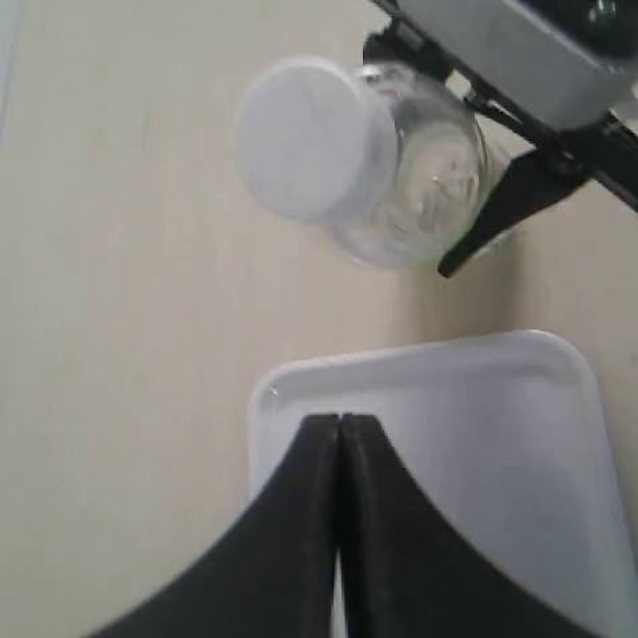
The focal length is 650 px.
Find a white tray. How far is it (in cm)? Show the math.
Pixel: (493, 419)
Opposite edges: (282, 366), (620, 503)
Span in the image = sqrt((620 - 282)^2 + (503 - 366)^2) = 365 px
True span: about 19.1 cm
Distance = focal length * true span / span in the image = 650 * 19.1 / 365 = 34.0 cm
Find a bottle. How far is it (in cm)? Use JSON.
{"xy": [336, 158], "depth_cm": 16.9}
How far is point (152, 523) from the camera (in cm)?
39.5
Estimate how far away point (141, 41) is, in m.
0.499
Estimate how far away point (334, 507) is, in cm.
9.4
